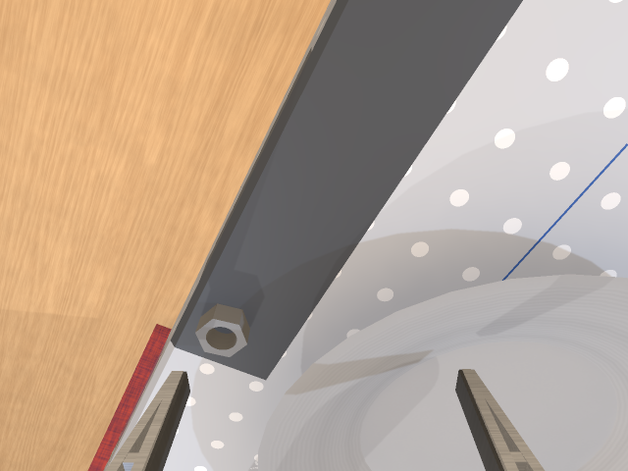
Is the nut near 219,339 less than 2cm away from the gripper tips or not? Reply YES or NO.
NO.
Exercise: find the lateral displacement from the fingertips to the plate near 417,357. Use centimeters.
Around 3cm right.
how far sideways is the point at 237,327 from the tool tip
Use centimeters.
Looks like 2cm left.
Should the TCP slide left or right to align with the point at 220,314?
Hmm, left.
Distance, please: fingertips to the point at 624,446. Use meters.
The point at 624,446 is 0.11m away.
